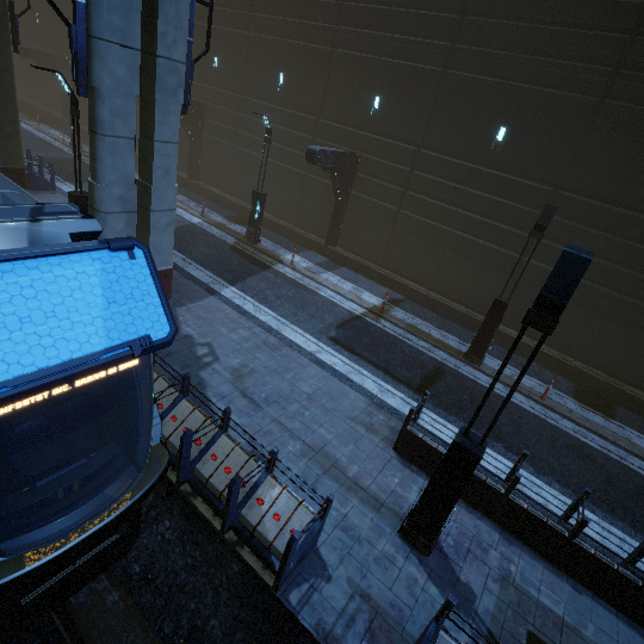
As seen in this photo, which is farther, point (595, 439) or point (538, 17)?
point (538, 17)

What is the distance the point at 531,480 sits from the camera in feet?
30.2

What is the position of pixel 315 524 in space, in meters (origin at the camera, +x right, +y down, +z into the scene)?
(-0.09, 3.17, 6.20)

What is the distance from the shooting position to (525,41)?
13.5 metres

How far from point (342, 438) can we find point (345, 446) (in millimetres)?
238

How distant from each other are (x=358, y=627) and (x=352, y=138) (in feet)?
61.5

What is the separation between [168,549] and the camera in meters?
6.77

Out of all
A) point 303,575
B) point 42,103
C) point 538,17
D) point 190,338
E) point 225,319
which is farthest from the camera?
point 42,103

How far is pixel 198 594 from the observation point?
6.36 metres

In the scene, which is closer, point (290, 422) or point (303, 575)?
point (303, 575)

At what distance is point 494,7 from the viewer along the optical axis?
1373 cm

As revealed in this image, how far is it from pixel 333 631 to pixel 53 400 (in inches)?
207

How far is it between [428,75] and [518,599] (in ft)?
58.4

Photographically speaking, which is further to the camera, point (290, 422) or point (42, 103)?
point (42, 103)

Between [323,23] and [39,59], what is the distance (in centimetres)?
2668

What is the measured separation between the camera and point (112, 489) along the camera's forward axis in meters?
4.94

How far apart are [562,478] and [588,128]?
40.4ft

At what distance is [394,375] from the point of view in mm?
11604

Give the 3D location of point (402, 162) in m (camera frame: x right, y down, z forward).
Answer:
(3.81, -7.52, 17.49)

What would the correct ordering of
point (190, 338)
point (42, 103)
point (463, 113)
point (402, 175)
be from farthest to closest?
point (42, 103) > point (402, 175) > point (463, 113) > point (190, 338)

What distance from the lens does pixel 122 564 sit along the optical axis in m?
6.69

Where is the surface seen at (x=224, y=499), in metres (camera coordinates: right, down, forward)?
(-1.65, 3.00, 6.72)

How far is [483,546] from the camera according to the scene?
24.4 feet
